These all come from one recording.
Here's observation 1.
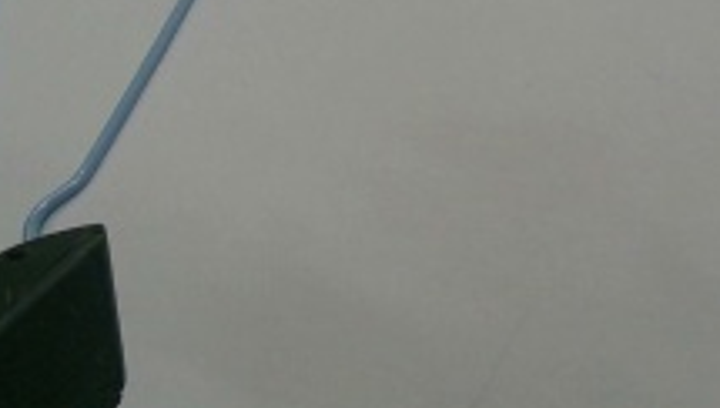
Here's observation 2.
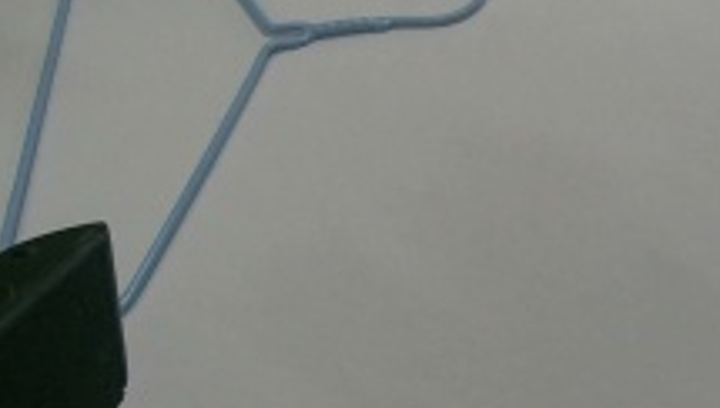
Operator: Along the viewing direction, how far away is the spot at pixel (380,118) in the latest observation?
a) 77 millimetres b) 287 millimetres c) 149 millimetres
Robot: b
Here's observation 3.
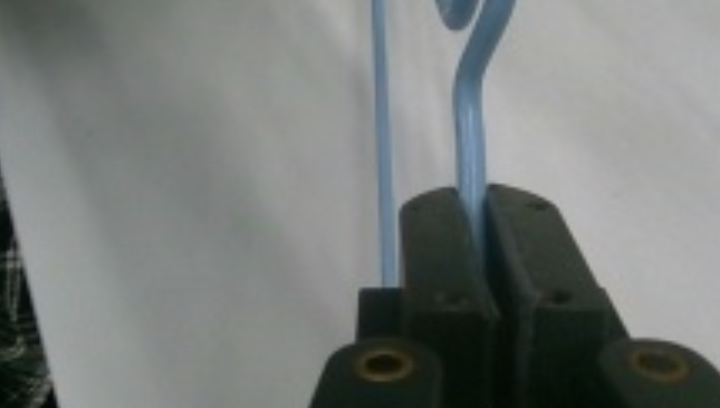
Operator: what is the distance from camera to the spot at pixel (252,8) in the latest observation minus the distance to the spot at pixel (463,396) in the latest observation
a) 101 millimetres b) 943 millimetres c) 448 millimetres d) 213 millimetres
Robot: d
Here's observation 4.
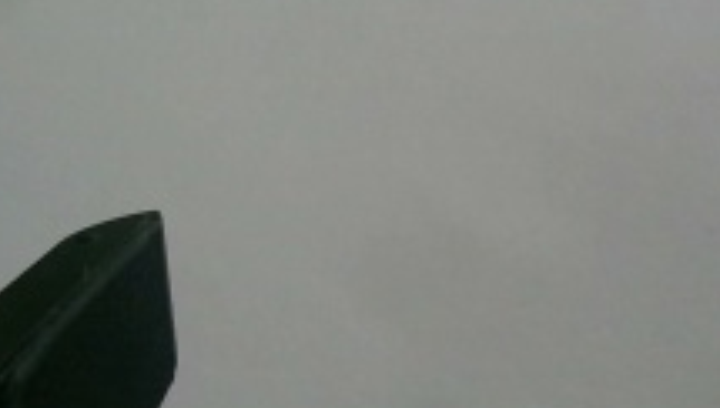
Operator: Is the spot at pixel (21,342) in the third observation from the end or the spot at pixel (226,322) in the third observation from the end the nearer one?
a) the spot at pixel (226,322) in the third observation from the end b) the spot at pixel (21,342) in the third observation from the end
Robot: b
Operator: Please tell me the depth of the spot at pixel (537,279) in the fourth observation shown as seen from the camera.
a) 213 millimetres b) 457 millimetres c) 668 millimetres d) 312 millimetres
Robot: a
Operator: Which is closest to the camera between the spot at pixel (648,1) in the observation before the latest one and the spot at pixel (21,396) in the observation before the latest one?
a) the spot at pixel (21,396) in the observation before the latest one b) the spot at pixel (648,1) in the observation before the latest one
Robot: b
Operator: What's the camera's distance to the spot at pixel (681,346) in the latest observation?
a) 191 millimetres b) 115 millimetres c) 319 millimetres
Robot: a
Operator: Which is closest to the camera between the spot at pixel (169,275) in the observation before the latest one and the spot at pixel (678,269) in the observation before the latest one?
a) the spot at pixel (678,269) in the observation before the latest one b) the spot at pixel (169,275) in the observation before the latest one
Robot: a
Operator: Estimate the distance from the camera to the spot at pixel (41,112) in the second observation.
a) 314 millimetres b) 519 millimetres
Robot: a
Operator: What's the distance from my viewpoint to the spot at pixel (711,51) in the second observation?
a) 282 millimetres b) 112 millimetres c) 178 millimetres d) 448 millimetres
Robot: a
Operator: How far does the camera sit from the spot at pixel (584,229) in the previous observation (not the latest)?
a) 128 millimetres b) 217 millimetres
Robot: b
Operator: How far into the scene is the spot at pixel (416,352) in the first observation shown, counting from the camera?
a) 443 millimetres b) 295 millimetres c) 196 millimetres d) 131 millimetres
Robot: c
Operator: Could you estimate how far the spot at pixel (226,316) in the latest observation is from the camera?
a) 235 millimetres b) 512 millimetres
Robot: a
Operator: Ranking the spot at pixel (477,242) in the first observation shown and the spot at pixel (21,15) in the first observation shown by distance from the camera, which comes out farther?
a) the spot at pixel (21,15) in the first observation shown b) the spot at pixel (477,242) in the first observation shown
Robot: a
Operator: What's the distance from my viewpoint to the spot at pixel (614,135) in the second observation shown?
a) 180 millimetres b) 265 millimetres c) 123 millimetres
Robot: b
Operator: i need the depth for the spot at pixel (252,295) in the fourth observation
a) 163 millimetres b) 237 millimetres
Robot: b
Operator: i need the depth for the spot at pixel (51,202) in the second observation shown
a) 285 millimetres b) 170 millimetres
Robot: a
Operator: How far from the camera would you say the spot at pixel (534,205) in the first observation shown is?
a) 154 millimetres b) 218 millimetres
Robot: b
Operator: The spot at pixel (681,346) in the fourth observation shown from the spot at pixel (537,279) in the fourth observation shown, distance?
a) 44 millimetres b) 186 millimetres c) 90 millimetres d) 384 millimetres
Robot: a
